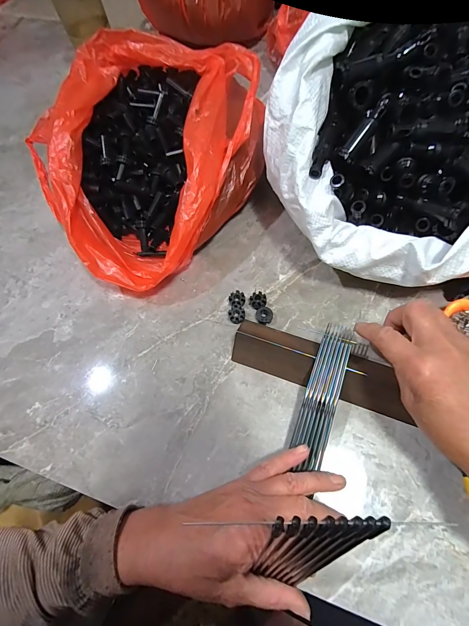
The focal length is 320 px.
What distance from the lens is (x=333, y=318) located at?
36.6 cm

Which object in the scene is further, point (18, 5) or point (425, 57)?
point (18, 5)

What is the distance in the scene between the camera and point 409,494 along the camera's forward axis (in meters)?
0.292

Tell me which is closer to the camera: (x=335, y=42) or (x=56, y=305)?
(x=335, y=42)

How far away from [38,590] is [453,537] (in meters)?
0.342

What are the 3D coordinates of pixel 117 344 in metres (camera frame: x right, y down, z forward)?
(-0.135, 0.036, 0.375)

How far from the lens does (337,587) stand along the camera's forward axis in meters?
0.271

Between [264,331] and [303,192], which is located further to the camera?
[264,331]

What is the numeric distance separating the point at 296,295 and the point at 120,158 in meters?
0.271

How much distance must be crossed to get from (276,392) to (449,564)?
0.198 meters

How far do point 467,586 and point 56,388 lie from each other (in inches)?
16.73

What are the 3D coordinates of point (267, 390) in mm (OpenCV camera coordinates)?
(35, 81, 340)

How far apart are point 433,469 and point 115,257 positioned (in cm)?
39.7

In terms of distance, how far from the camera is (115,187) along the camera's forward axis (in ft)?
1.293

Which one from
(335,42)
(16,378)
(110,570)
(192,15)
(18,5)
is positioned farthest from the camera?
(18,5)

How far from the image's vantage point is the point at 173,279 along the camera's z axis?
40.4 cm

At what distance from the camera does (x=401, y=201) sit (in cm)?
33.0

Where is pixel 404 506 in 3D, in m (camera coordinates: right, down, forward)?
(0.151, 0.172, 0.288)

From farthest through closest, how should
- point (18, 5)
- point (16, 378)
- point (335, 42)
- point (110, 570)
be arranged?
1. point (18, 5)
2. point (16, 378)
3. point (335, 42)
4. point (110, 570)

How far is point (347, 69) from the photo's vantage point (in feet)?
1.021

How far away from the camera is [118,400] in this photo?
349 millimetres

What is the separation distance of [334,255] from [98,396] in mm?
295

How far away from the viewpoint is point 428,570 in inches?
10.66
